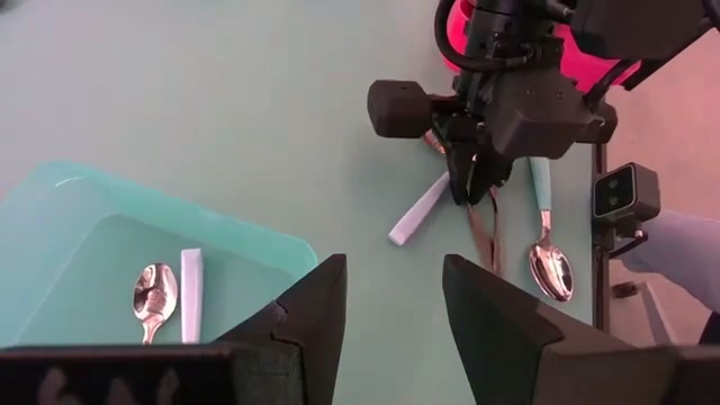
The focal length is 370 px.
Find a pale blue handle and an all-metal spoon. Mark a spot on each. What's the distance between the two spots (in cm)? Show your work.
Pale blue handle: pixel (546, 196), depth ≈ 33.9 cm
All-metal spoon: pixel (155, 286), depth ≈ 25.8 cm
Offset across the image ≈ 32.6 cm
Depth offset = 33.9 − 25.8 = 8.1 cm
Straight-line distance = √(offset across the image² + depth offset²) = √(32.6² + 8.1²) = 33.6 cm
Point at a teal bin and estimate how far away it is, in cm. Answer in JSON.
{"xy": [91, 226], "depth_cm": 27.2}
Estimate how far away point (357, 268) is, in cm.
29.6
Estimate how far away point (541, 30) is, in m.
0.22
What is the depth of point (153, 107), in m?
0.32
